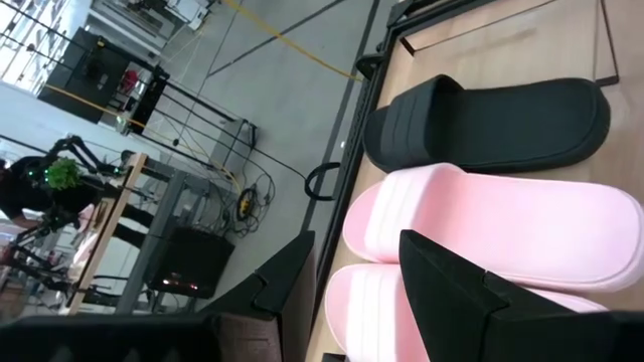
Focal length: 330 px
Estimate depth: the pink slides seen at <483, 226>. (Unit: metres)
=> around 0.263 m
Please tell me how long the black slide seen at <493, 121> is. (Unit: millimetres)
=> around 238 mm
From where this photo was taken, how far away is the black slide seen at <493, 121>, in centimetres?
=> around 29.9 cm
